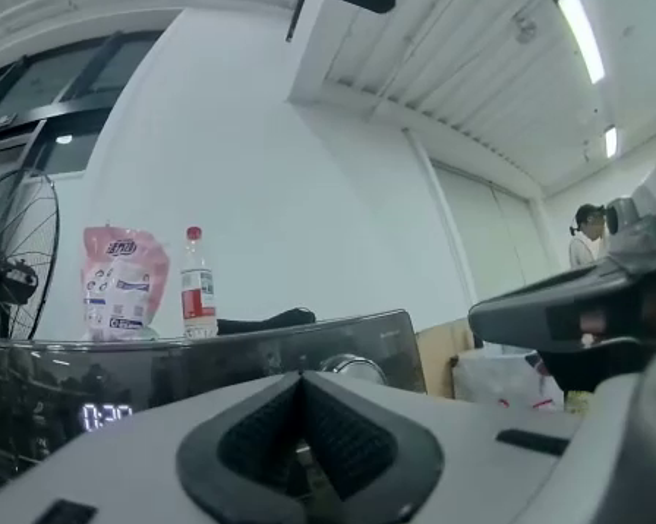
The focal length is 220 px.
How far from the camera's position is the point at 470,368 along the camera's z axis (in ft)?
3.580

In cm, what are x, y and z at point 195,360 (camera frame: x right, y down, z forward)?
(-8.6, 6.6, 12.2)

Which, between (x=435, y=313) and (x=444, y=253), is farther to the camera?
(x=444, y=253)

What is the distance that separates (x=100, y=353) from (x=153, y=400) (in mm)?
48

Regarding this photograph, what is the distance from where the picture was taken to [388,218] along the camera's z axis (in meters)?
1.354

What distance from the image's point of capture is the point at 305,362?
6.10 inches

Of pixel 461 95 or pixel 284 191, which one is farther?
pixel 461 95

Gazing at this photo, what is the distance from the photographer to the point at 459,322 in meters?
1.344

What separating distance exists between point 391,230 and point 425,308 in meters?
0.503

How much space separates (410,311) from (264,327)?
1014 millimetres

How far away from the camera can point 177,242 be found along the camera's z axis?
80.4 centimetres

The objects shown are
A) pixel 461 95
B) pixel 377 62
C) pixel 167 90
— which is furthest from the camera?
pixel 461 95

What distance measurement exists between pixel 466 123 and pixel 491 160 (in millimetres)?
762

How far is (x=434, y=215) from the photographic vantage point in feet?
5.201

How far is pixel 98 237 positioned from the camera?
324 millimetres

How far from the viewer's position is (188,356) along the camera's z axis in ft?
0.398

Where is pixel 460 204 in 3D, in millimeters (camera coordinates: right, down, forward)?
(1394, -594, 2150)

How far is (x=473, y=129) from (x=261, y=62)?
7.759 feet

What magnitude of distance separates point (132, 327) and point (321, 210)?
3.251ft

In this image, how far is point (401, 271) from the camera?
1269 millimetres

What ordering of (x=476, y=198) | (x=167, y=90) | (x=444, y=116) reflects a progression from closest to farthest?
1. (x=167, y=90)
2. (x=444, y=116)
3. (x=476, y=198)

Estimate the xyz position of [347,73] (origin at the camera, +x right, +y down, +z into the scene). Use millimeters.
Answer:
(201, -1483, 1446)

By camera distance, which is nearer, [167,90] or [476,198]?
[167,90]
